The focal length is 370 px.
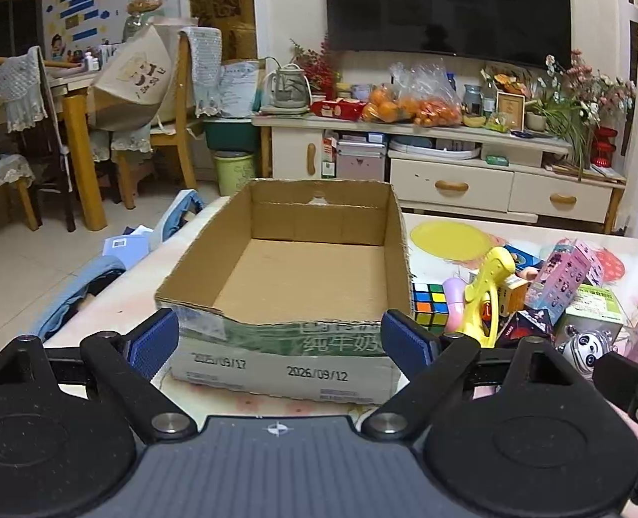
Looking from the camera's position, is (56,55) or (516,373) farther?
(56,55)

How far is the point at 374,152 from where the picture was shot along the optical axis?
147.2 centimetres

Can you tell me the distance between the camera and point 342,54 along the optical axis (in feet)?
5.36

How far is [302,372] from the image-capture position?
10.42 inches

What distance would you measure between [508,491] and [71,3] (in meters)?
3.23

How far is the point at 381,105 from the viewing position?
1.39 m

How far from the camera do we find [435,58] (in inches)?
58.99

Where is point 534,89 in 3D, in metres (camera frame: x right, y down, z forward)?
(1.000, -0.754, 1.396)

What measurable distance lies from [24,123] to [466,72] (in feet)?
6.87

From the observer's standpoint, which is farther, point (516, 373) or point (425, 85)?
point (425, 85)

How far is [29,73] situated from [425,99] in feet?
5.72

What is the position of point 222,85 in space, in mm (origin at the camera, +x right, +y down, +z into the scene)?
(-481, -884, 1742)

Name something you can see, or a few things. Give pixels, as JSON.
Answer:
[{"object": "green box", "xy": [595, 308]}, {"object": "open cardboard box", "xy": [302, 268]}]

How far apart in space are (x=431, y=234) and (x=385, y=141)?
1.05 meters

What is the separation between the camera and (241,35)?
1.71 m

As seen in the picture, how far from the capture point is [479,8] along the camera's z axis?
1262 mm

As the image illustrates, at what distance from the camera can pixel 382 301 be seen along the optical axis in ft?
1.29

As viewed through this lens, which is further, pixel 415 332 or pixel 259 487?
pixel 415 332
